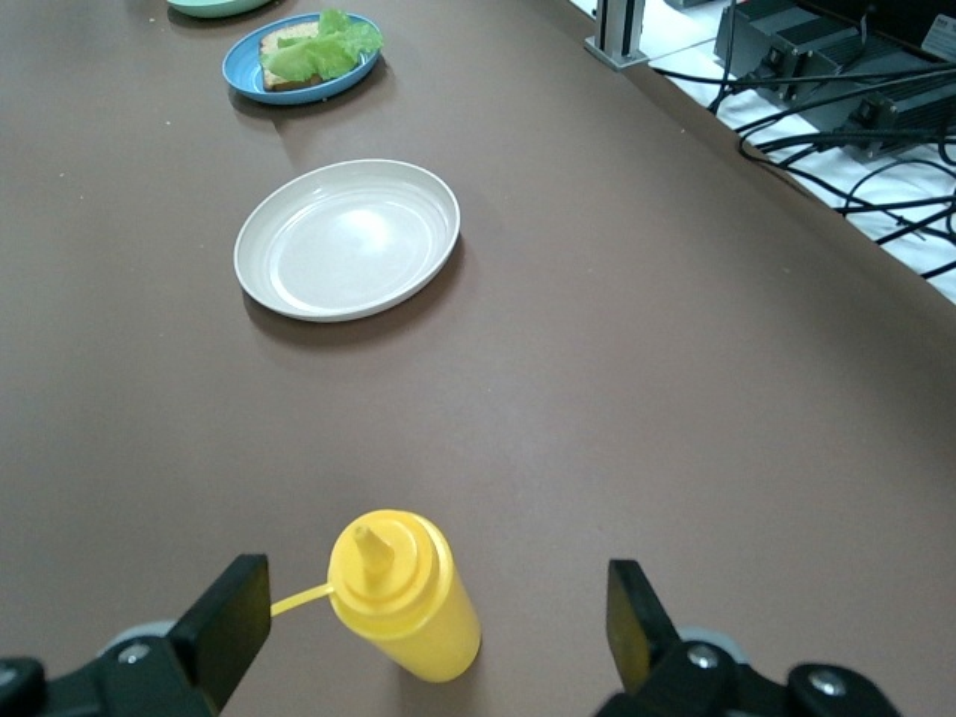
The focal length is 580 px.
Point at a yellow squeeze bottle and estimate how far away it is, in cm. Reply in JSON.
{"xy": [396, 590], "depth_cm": 19.7}
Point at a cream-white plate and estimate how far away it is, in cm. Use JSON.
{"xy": [347, 239], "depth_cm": 52.7}
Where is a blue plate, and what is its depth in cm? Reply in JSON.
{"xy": [241, 66], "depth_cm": 71.9}
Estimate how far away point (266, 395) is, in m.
0.440
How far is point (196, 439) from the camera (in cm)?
42.2
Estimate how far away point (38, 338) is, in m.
0.498
